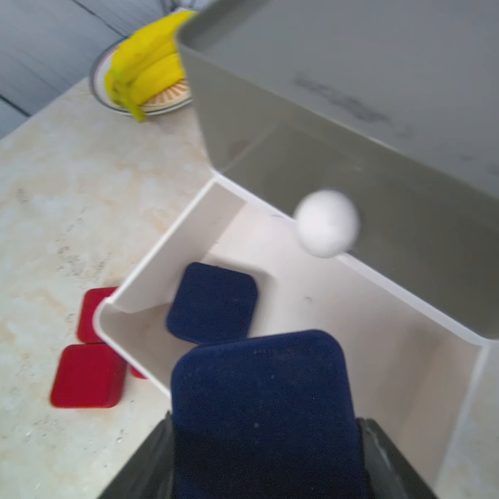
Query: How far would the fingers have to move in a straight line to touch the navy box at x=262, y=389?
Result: ~1.3 centimetres
